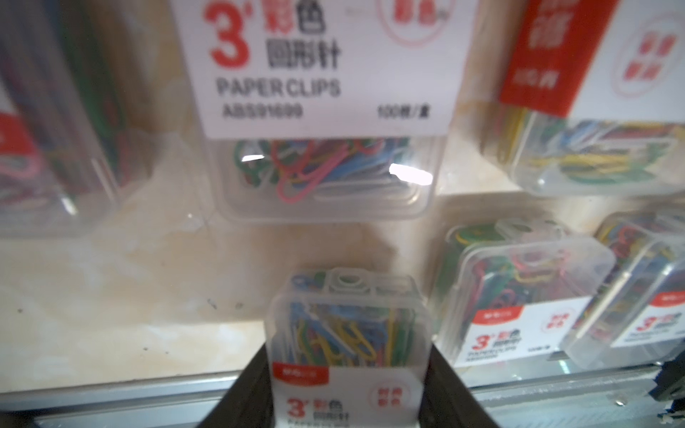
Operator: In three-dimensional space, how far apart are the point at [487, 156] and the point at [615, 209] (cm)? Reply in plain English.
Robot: Best guess: 7.5 cm.
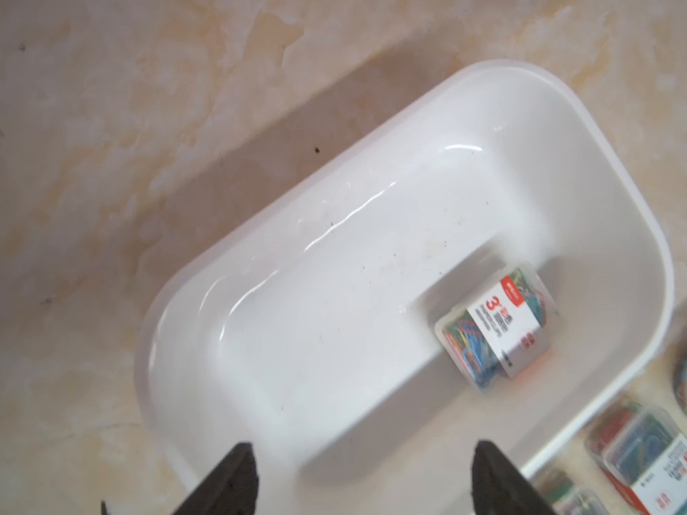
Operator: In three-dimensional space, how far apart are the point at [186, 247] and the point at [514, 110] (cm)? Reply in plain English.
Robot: Best guess: 20.8 cm.
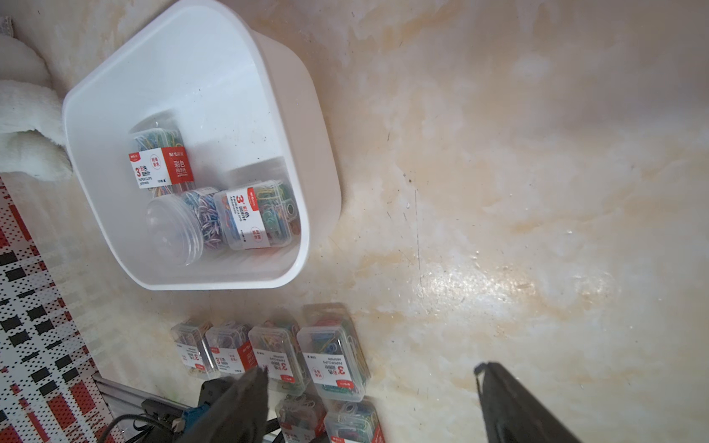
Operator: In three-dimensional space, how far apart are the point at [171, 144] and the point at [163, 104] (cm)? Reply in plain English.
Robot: Best guess: 3.7 cm.
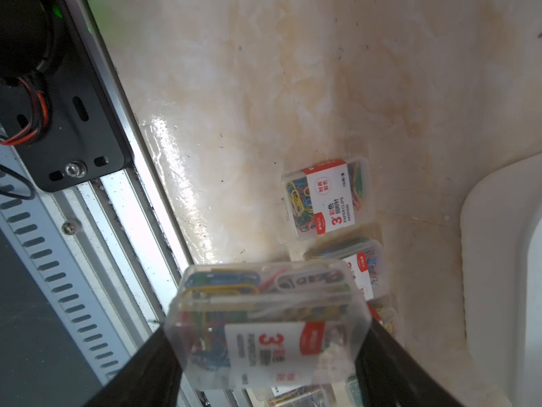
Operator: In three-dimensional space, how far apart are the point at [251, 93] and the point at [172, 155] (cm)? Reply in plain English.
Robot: Best guess: 7.9 cm.
